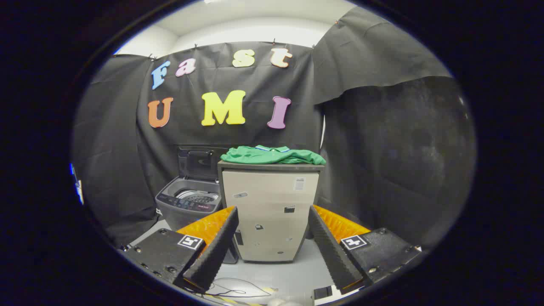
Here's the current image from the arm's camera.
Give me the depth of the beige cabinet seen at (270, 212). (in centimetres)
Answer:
51.5 centimetres
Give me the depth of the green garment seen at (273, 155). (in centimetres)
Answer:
52.5 centimetres
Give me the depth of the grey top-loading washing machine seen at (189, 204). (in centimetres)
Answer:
45.7 centimetres
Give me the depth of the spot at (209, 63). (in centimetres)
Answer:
82.1 centimetres
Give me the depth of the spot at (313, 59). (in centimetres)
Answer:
90.1 centimetres
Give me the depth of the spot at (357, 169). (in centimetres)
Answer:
64.4 centimetres
